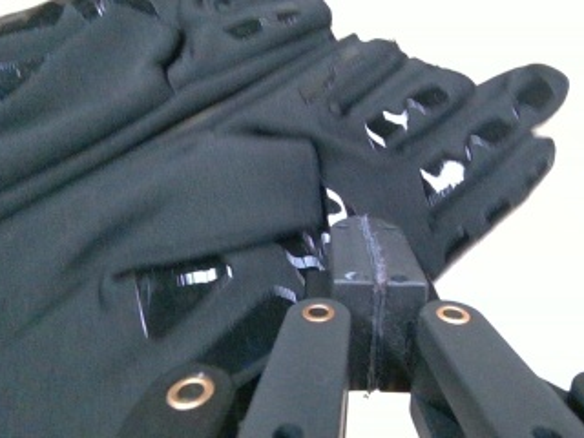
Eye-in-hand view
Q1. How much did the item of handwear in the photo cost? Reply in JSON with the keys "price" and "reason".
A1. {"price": null, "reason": "The photo doesn't show what it cost, so I can't tell."}

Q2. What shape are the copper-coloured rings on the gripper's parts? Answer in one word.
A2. Round

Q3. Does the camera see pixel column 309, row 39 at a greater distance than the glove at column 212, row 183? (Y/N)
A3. Y

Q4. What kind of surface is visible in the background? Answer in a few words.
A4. A plain white surface

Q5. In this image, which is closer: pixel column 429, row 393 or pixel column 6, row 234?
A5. pixel column 429, row 393

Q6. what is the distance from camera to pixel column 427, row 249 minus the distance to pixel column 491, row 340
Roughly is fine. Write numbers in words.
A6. forty-nine millimetres

